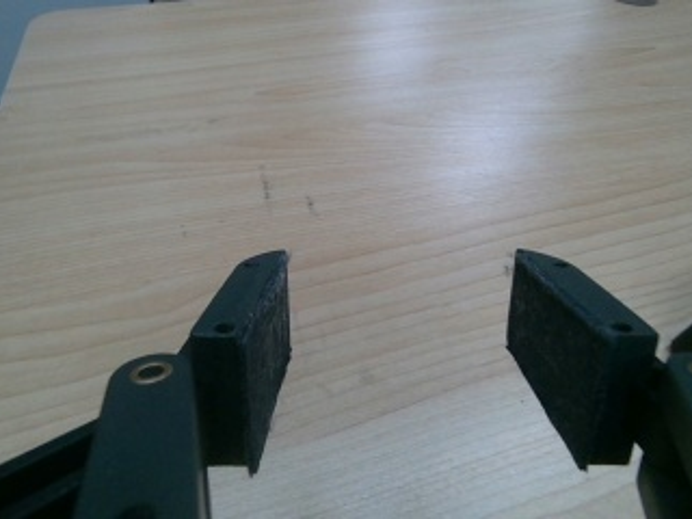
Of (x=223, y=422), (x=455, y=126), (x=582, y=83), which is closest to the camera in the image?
(x=223, y=422)

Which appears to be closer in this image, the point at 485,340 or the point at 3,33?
the point at 485,340

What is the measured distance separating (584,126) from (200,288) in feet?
0.837

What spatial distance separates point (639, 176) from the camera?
26.3 centimetres

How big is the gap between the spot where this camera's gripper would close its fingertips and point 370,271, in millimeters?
100

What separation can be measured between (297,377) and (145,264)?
9.1cm

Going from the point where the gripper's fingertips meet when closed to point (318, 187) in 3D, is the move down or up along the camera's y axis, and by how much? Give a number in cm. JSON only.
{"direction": "up", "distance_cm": 4.6}

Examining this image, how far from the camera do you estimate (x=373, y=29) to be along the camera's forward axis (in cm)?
38.7

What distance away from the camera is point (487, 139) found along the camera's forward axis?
0.284m

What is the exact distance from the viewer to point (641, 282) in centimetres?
21.1

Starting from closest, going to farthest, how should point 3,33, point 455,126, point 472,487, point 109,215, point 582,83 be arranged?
point 472,487, point 109,215, point 455,126, point 582,83, point 3,33

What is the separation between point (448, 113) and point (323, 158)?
95mm

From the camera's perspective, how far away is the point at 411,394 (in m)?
0.173

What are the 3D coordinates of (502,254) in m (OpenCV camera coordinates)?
(0.075, -0.003, 0.222)

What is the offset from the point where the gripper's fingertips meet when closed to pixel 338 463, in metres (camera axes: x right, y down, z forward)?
(-0.014, 0.061, 0.044)

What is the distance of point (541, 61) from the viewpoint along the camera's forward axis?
355 mm

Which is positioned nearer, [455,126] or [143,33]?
[455,126]

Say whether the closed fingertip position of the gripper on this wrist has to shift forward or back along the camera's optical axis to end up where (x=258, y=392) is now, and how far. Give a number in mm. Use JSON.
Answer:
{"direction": "back", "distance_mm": 35}

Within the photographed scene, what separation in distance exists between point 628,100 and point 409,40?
0.168 meters

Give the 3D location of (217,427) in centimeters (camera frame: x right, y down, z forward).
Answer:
(-2.0, 2.6, 7.4)

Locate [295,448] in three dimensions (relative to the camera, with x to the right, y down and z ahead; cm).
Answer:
(-1.7, 6.4, 16.0)

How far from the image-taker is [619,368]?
6.9 centimetres

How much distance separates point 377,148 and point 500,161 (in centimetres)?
7.2

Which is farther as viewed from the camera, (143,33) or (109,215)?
(143,33)

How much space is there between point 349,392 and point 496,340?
0.064 meters

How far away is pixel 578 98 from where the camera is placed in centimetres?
32.0

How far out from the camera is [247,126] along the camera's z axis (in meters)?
0.288
